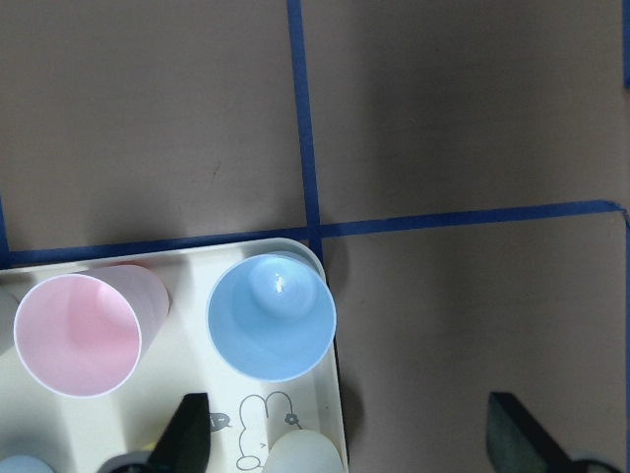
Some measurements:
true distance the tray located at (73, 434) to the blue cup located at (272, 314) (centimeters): 18.4
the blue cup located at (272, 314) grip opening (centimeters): 7.8
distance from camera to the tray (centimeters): 34.9
